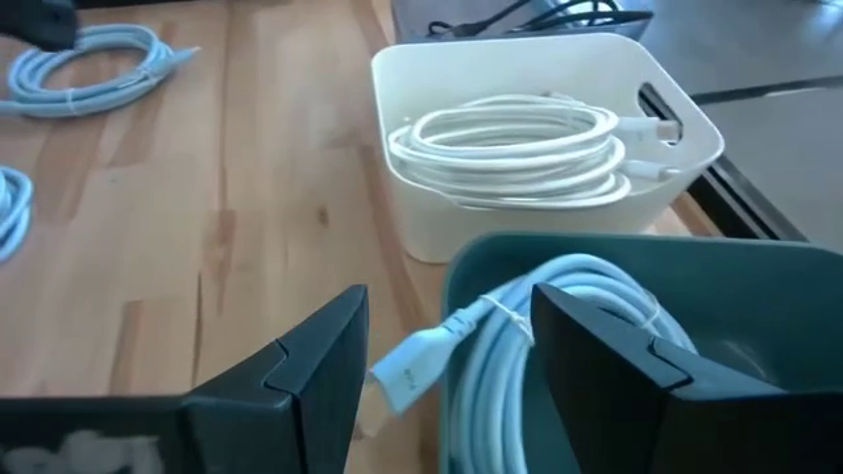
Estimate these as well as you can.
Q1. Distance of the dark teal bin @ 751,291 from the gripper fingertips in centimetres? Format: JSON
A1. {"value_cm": 19.2}

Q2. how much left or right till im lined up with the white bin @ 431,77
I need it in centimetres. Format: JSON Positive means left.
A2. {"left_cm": 0.3}

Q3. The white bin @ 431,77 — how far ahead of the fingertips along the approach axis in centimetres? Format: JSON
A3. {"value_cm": 23.6}

